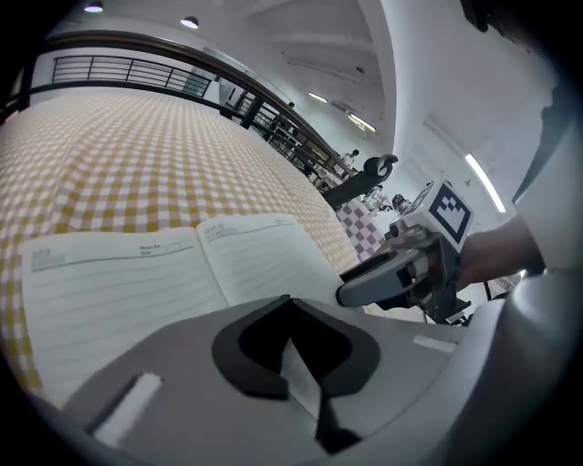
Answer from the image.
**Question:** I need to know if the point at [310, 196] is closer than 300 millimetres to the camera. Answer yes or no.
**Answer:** No

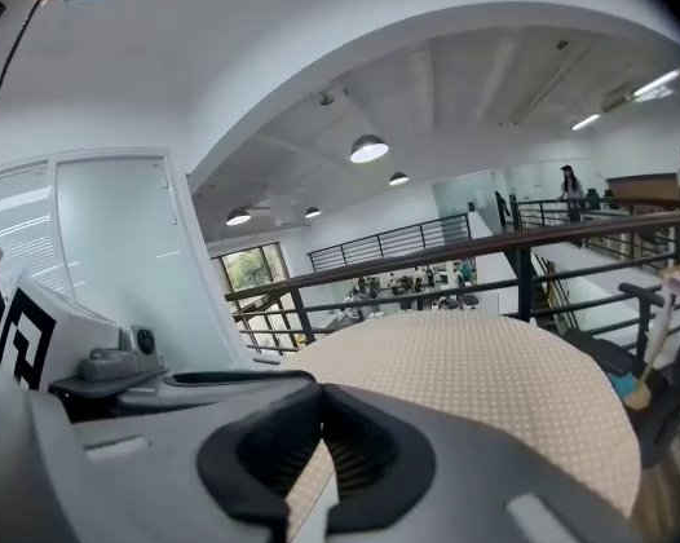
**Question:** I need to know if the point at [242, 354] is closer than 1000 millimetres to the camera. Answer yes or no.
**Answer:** No

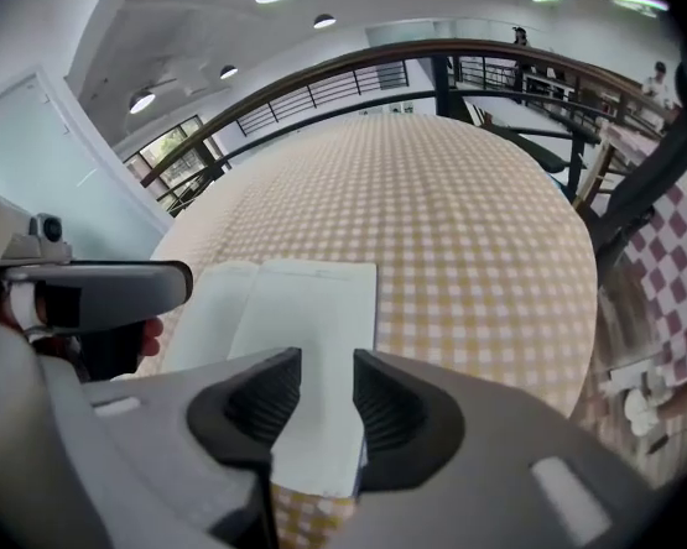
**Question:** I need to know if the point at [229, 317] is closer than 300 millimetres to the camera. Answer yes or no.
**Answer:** Yes

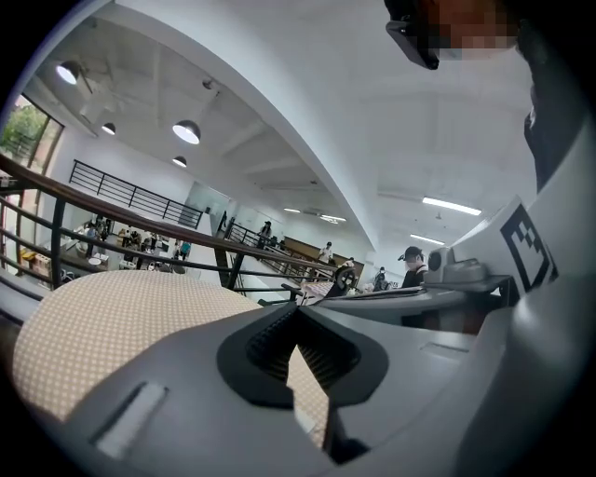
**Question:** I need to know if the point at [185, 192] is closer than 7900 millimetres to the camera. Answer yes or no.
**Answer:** Yes

